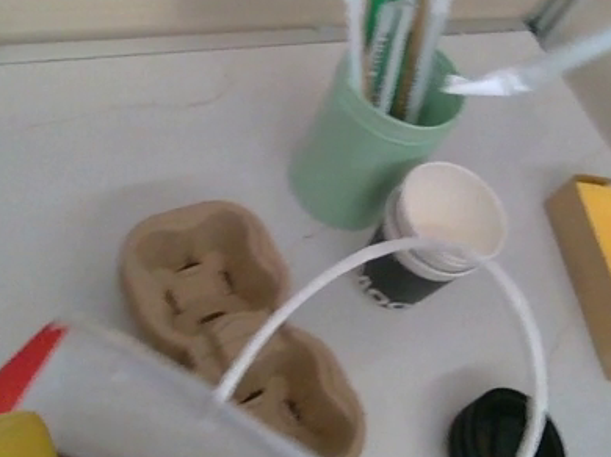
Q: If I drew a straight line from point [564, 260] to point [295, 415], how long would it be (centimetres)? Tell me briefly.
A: Just about 36.0 cm.
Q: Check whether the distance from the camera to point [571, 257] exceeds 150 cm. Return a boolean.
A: false
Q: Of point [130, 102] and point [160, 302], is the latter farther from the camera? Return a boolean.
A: false
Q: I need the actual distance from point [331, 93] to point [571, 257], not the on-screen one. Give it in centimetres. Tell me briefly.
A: Best guess: 32.4 cm.
